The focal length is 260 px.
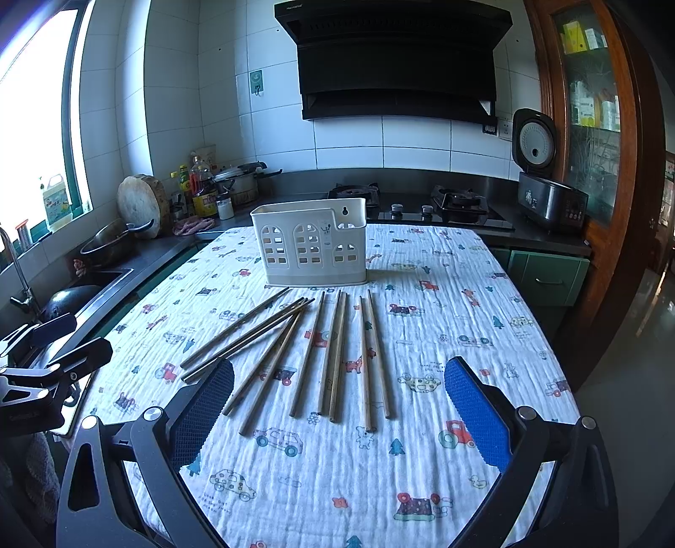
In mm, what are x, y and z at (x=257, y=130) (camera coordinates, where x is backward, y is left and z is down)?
(-1132, 414, -813)

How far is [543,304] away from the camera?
74.9 cm

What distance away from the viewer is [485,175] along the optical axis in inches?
41.33

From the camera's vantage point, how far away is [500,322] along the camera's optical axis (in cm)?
35.0

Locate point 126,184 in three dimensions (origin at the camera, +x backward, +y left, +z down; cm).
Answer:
(-76.7, 88.9, -43.5)

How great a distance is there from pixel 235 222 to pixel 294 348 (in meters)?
0.769

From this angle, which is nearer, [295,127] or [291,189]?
[295,127]

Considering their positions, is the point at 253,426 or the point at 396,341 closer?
the point at 253,426

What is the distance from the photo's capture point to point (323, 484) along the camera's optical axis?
0.185 meters

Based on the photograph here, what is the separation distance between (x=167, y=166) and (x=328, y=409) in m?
1.277

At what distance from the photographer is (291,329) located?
369mm

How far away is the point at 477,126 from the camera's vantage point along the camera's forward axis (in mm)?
927

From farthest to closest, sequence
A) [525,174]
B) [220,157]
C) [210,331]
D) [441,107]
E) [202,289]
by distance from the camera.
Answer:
[220,157]
[441,107]
[525,174]
[202,289]
[210,331]

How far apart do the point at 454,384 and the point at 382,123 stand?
48.90 inches

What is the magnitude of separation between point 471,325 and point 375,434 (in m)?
0.225

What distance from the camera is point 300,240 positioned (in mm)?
428

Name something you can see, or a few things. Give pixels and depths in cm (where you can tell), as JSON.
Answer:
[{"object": "pan", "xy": [114, 243]}, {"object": "sink", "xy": [102, 278]}, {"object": "holder", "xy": [312, 245], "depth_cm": 43.1}, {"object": "wooden cabinet", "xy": [599, 127]}, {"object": "chopping block", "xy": [137, 202], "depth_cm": 80.9}, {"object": "chopsticks", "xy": [338, 356], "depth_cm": 31.8}]

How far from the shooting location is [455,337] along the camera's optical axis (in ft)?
1.100
